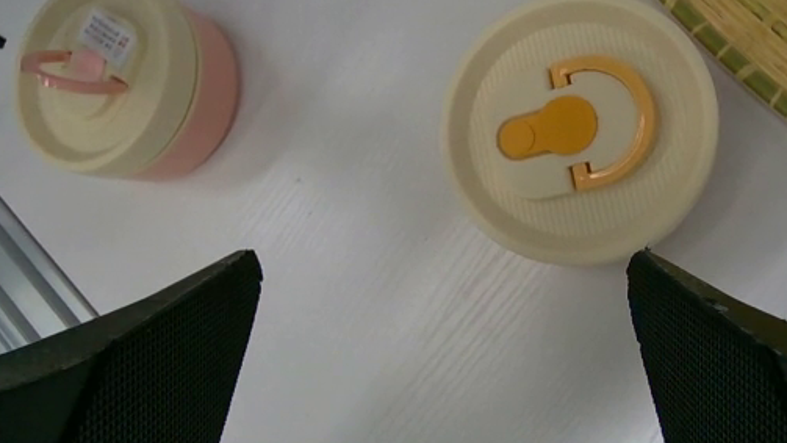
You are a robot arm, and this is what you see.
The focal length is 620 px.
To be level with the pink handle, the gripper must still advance 0.20 metres.
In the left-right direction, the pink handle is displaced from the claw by 0.24 metres left.
